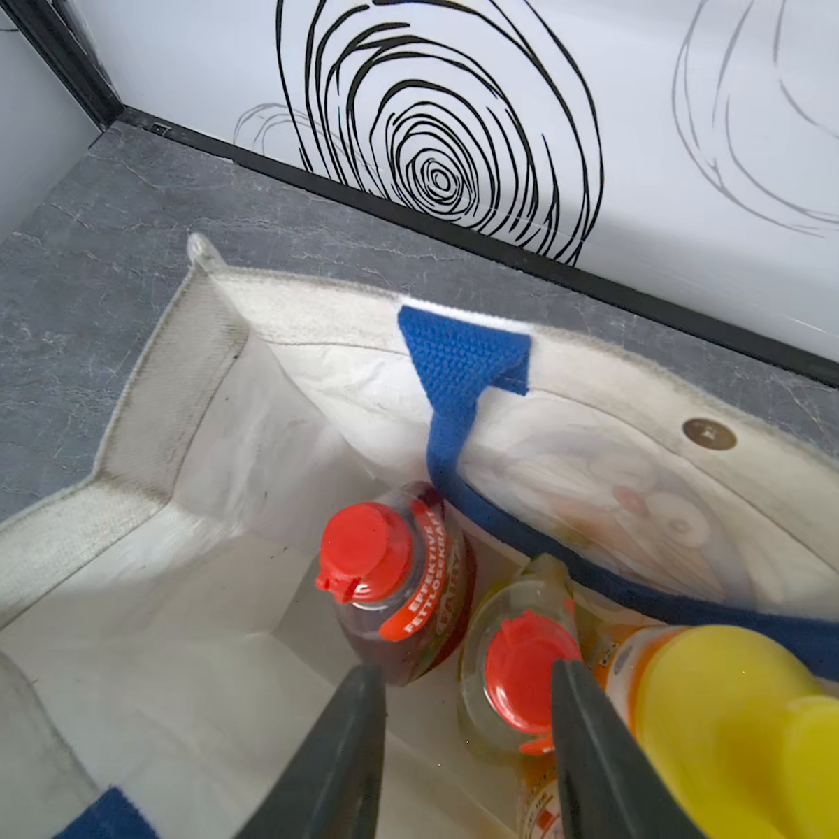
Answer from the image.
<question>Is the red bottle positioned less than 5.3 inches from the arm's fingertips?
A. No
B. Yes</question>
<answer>B</answer>
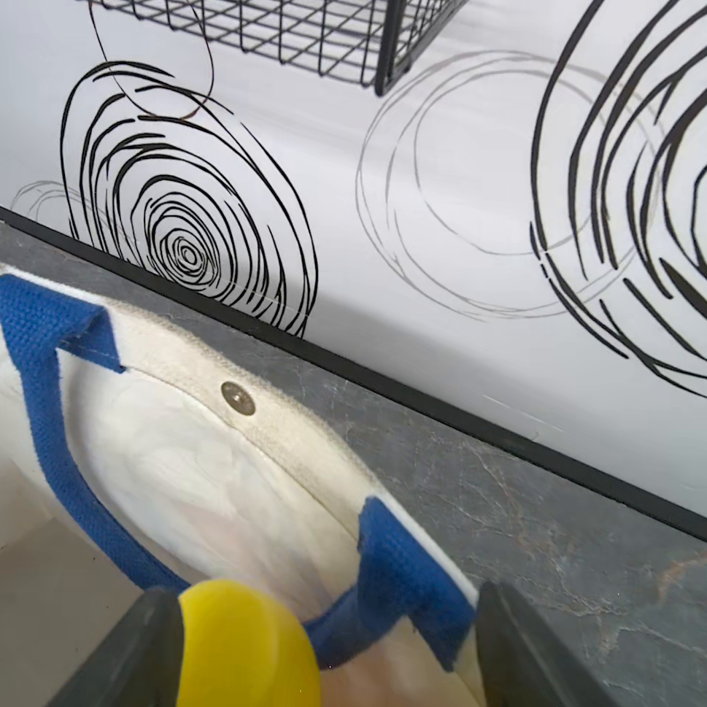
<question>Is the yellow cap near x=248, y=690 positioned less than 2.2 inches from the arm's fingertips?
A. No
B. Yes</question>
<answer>B</answer>
